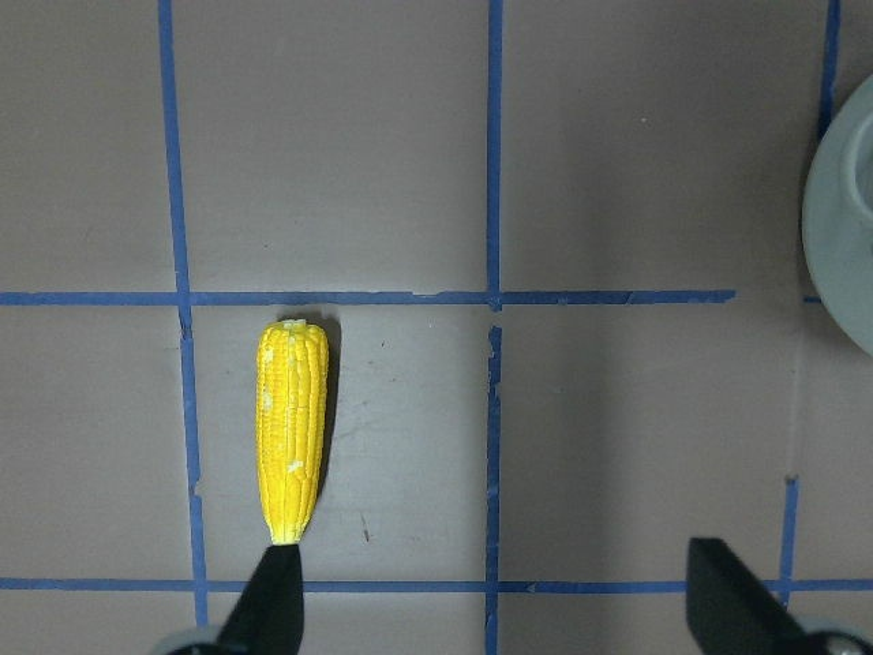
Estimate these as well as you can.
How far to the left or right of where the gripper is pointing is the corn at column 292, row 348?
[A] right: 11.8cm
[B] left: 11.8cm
B
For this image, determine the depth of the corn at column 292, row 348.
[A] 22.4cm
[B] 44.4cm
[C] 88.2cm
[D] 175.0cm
B
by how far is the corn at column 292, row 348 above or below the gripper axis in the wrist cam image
Up: 1.2cm
